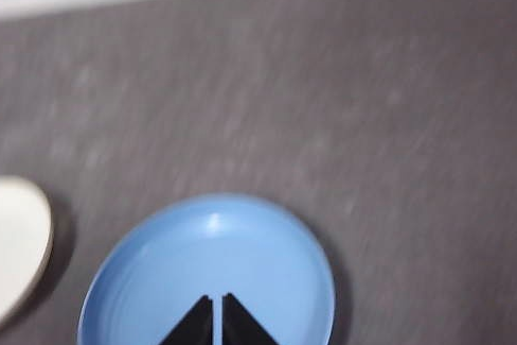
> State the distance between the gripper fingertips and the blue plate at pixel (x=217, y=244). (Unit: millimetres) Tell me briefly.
About 290 millimetres.
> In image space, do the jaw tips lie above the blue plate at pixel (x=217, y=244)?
No.
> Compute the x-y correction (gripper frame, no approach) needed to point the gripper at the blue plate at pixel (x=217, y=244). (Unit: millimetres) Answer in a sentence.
It's 2 millimetres right and 117 millimetres down in the gripper's frame.
